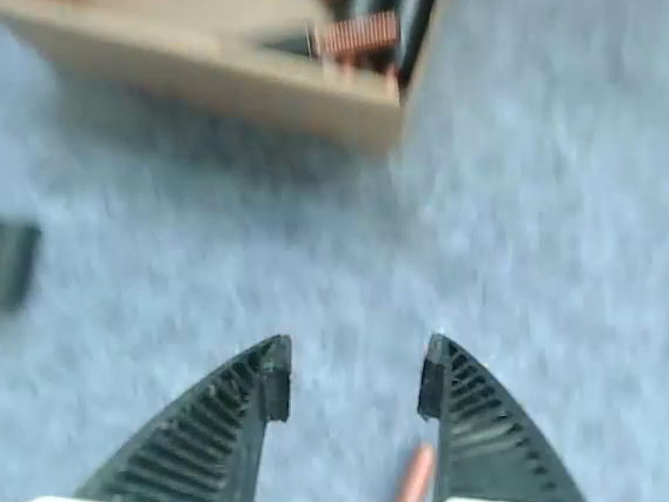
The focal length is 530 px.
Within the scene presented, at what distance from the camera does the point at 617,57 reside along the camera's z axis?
20.4 cm

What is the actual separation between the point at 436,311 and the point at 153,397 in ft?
0.360

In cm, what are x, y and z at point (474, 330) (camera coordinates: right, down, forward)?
(5.0, 2.9, 19.2)

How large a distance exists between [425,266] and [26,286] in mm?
154

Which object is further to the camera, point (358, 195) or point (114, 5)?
point (114, 5)

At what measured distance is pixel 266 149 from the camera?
210 mm

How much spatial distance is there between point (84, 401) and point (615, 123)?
22.5 cm

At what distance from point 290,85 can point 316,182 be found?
46 mm

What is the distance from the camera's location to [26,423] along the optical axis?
0.201 m

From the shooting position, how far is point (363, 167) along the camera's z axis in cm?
20.5

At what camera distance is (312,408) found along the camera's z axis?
0.193 meters

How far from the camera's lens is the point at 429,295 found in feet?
0.641

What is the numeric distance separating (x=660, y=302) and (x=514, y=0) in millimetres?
128

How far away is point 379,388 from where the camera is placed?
192 mm

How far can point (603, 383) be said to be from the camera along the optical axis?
186mm

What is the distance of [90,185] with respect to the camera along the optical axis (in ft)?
0.699

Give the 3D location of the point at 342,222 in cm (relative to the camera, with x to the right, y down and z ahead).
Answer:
(0.3, -1.1, 20.2)

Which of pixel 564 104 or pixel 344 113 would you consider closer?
pixel 344 113

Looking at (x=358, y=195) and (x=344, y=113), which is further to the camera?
(x=358, y=195)

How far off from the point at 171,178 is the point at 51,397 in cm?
9.5

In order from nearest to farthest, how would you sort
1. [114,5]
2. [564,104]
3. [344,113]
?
[344,113]
[564,104]
[114,5]

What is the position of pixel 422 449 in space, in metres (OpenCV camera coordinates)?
(0.030, 0.069, 0.184)

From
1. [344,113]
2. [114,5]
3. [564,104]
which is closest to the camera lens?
[344,113]
